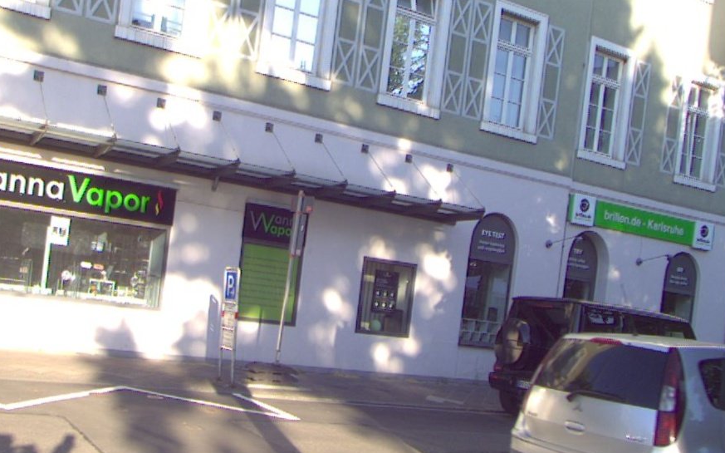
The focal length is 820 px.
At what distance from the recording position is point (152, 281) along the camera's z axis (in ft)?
46.7

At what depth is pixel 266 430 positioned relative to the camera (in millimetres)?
9039

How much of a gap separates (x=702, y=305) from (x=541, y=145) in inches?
264

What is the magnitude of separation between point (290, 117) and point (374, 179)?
2.17 metres

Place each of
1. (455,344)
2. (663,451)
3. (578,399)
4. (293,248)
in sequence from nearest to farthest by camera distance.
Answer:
(663,451), (578,399), (293,248), (455,344)

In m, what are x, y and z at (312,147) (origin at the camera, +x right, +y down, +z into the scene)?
(-0.97, -1.41, 15.50)

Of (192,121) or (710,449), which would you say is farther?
(192,121)

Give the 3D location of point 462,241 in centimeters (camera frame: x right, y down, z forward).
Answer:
(203, 33, 1747)

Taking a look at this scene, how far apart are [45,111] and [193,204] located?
2.89m

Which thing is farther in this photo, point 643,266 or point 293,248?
point 643,266

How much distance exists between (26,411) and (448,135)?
11115 millimetres

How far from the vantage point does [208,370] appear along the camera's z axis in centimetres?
1364

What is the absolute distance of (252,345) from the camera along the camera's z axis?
48.7 ft

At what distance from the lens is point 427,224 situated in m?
16.9

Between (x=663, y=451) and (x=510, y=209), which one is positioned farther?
(x=510, y=209)

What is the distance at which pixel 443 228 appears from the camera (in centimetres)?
1715

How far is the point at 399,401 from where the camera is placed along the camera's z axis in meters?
13.3

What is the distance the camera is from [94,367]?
11817 millimetres

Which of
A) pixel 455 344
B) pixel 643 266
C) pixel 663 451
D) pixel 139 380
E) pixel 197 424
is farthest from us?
pixel 643 266

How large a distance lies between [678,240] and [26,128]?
1570cm

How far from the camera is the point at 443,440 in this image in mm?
10210

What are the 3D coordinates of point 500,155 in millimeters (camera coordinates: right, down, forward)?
(2853, -1402, 18012)

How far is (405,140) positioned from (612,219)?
6126mm
